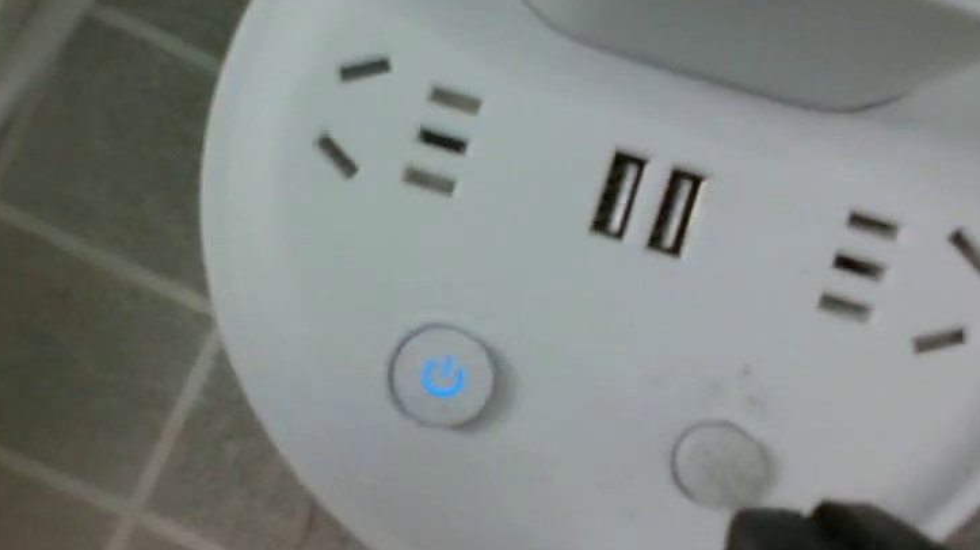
How wide is the plain grey button, so I know how far to open the claw, in cm? Answer in JSON. Answer: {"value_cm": 1.5}
